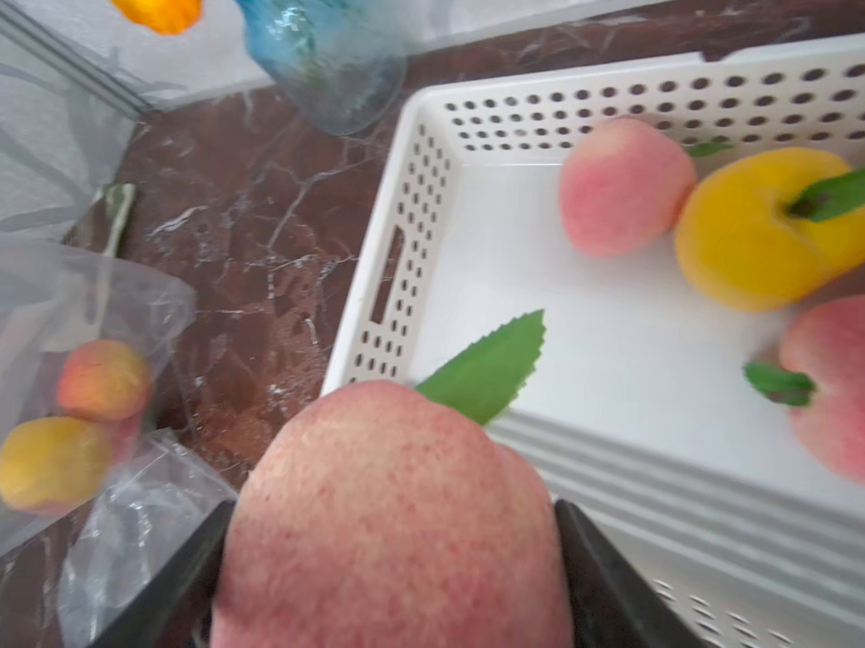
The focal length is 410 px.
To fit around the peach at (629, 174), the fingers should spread 7 centimeters.
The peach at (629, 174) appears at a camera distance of 23 centimeters.
